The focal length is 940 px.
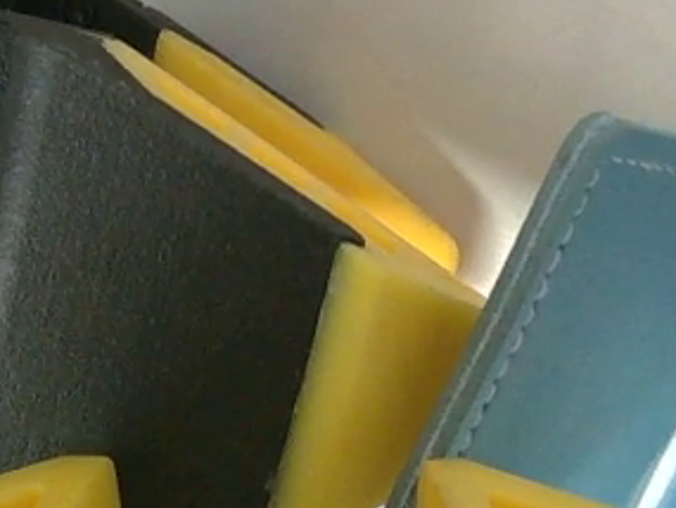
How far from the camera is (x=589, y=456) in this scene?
0.430 feet

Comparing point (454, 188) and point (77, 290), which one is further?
point (454, 188)

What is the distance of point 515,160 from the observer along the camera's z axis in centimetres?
15.9

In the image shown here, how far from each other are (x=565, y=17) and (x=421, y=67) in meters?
0.026

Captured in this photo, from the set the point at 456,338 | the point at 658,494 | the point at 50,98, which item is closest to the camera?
the point at 50,98

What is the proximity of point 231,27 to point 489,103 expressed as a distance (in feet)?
0.181

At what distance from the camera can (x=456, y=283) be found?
112 millimetres

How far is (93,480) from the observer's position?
0.276ft

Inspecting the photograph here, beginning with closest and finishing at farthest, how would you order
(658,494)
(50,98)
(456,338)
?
1. (50,98)
2. (456,338)
3. (658,494)

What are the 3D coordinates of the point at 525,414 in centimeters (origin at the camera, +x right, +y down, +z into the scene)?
(2.2, 1.9, 11.5)

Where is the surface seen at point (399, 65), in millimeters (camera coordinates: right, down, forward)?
(11, -34, 166)

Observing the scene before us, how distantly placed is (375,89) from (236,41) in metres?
0.032

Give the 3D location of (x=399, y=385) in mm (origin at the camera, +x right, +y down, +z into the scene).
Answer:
(6, 13, 99)

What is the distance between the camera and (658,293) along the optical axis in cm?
12.9

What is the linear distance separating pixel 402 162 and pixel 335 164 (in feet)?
0.069

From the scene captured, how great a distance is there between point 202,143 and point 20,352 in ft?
0.087

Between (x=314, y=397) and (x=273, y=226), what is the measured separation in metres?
0.017

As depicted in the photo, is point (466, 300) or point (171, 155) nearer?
point (171, 155)

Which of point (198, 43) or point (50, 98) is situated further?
point (198, 43)

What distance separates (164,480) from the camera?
9.2cm

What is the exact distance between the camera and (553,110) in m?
0.154

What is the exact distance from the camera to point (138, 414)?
0.090 metres

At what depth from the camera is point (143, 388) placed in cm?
8.9
